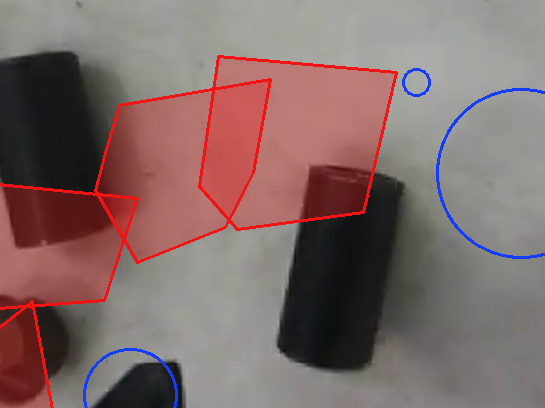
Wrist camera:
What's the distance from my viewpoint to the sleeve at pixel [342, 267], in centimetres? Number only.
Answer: 15.0
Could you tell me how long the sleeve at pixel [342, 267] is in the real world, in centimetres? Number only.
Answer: 3.5
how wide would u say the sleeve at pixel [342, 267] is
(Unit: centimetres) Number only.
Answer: 1.7
